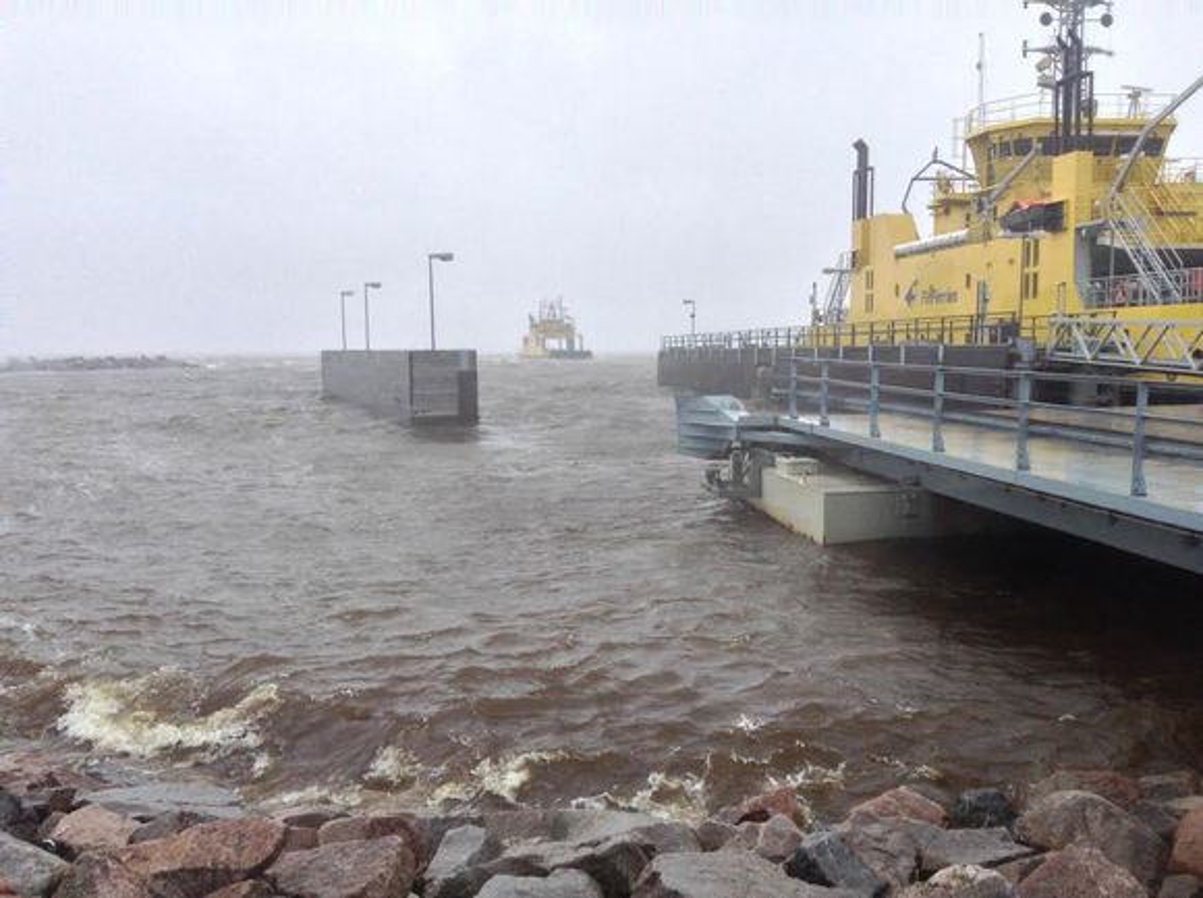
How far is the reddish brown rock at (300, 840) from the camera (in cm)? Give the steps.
Edge pixels: (285, 840), (317, 837)
Real size ≈ 16.6 cm
Size in the image = sqrt((317 - 285)^2 + (840 - 837)^2) = 32 px
Focal length ≈ 970 px
Depth = focal length * real size / size in the image = 970 * 16.6 / 32 = 503.2 cm
